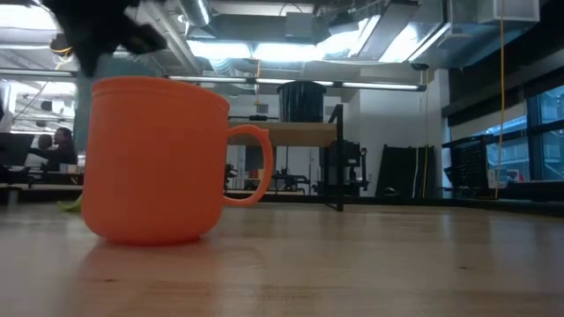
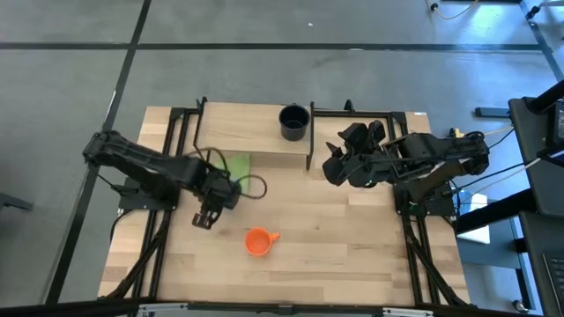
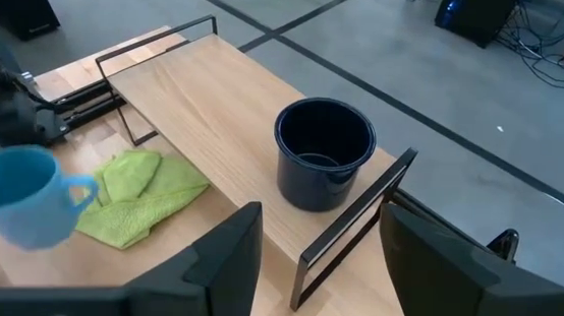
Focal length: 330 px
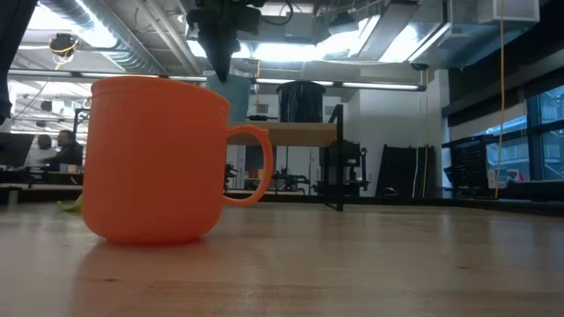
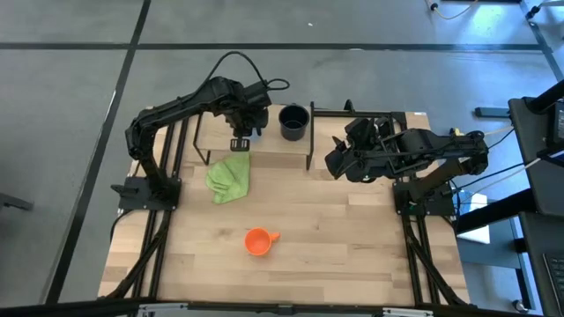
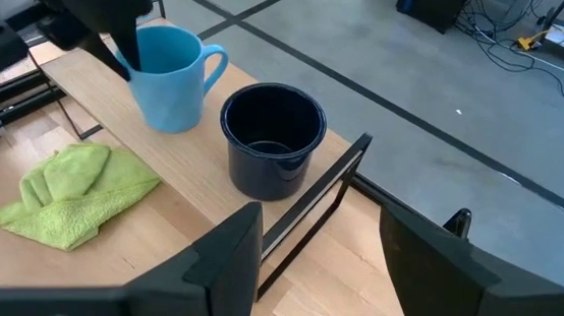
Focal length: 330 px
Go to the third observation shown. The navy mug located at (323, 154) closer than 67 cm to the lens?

Yes.

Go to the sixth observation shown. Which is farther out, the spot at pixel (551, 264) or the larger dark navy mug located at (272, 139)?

spot at pixel (551, 264)

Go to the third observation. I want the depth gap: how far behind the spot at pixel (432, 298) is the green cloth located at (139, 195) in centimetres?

45.0

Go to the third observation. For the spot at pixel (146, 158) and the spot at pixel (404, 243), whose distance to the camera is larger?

spot at pixel (146, 158)

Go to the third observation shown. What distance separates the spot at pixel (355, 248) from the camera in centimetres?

50.0

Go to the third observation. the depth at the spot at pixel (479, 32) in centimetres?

249.2

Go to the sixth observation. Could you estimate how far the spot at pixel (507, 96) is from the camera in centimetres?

212.5

